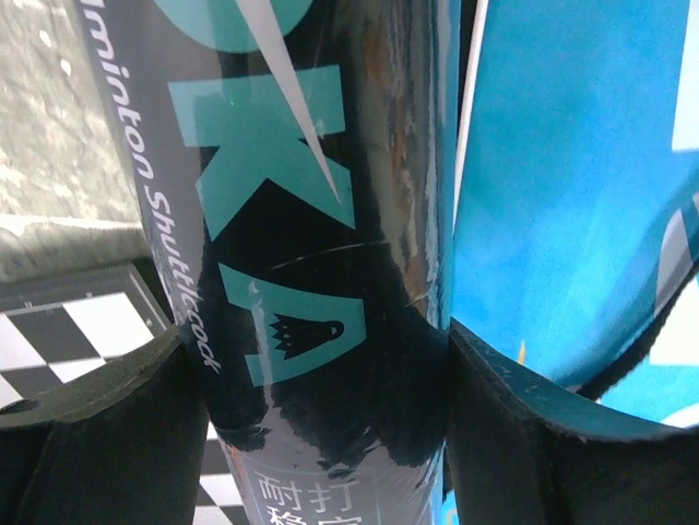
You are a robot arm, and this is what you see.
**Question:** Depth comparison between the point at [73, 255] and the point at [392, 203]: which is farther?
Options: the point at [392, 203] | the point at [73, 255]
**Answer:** the point at [73, 255]

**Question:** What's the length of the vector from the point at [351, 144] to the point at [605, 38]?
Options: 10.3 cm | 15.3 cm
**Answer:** 10.3 cm

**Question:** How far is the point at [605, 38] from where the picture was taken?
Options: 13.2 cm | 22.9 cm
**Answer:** 13.2 cm

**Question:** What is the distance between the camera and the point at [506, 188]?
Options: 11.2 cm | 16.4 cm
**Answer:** 16.4 cm

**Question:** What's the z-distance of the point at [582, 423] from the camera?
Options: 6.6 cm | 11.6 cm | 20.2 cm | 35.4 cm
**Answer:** 6.6 cm

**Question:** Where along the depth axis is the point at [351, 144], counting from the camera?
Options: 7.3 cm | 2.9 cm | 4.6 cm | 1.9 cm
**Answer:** 7.3 cm

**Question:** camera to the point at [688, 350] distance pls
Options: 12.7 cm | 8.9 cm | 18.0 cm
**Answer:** 18.0 cm

